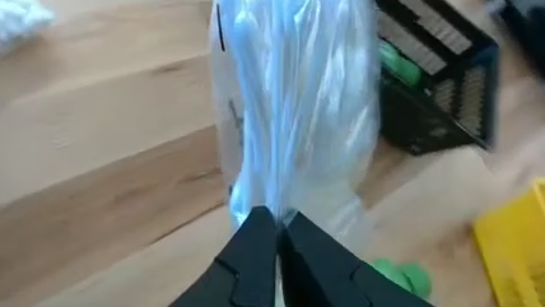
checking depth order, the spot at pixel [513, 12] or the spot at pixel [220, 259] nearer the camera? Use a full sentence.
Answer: The spot at pixel [513, 12] and the spot at pixel [220, 259] differ in depth, and the closer of them is the spot at pixel [220, 259].
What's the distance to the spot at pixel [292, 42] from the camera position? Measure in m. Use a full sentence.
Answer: The spot at pixel [292, 42] lies at roughly 0.114m from the camera.
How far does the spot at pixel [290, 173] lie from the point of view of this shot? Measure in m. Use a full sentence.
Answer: As far as I can tell, the spot at pixel [290, 173] is 0.108m from the camera.
